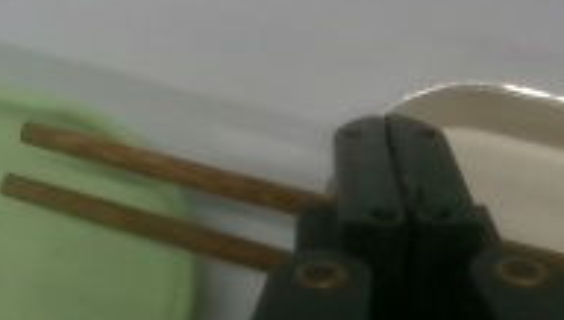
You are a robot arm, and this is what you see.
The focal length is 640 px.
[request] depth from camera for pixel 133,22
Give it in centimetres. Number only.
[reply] 15.1
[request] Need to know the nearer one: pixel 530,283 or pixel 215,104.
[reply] pixel 530,283
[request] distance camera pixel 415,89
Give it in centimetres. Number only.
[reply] 14.7
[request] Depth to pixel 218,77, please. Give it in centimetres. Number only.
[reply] 15.0
